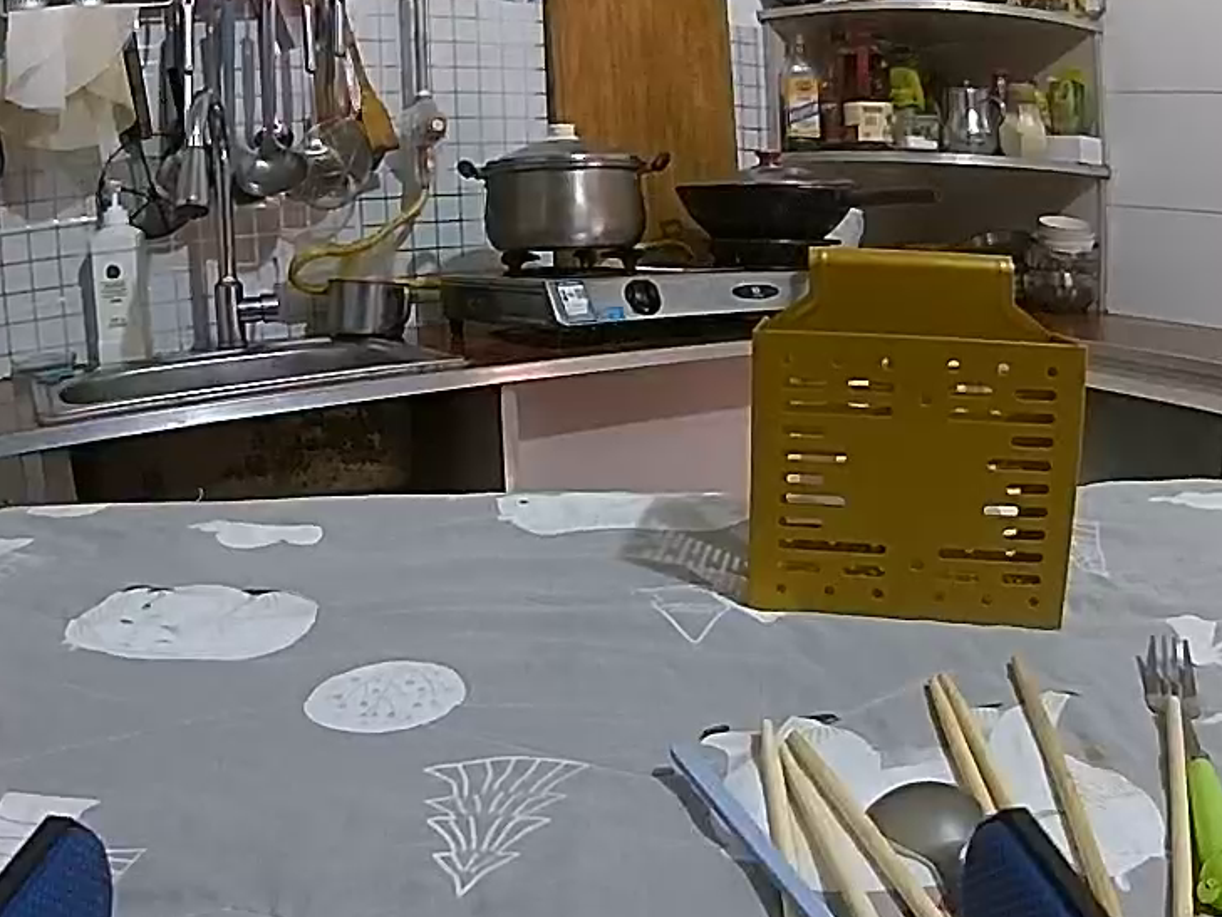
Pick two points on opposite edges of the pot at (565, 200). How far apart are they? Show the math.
True span: about 24.4 cm
Edge pixels: (482, 203), (645, 199)
Span in the image = sqrt((645 - 482)^2 + (203 - 199)^2) = 163 px
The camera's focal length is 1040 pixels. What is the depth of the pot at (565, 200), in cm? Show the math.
Distance from the camera = focal length * true span / span in the image = 1040 * 24.4 / 163 = 155.7 cm
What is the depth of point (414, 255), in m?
1.749
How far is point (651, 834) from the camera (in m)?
0.300
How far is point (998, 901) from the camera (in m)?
0.095
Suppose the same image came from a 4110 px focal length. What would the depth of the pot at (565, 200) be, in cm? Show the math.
Distance from the camera = focal length * true span / span in the image = 4110 * 24.4 / 163 = 615.2 cm
